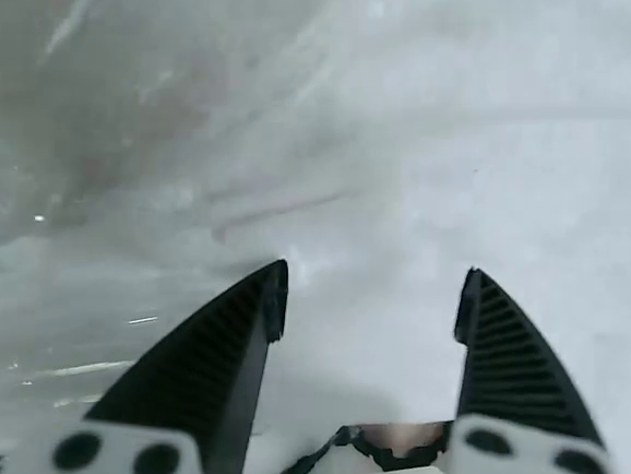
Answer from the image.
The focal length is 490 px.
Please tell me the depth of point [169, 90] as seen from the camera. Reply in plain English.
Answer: About 4.8 in from the camera.
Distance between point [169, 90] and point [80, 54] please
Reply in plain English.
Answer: Roughly 0.8 in in a straight line.
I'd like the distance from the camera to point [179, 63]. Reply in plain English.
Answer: Roughly 4.6 in from the viewpoint.
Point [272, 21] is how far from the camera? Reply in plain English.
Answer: Depth: 4.4 in.
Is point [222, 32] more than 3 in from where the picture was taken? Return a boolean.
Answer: True
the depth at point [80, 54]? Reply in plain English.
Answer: Somewhere near 4.5 in.
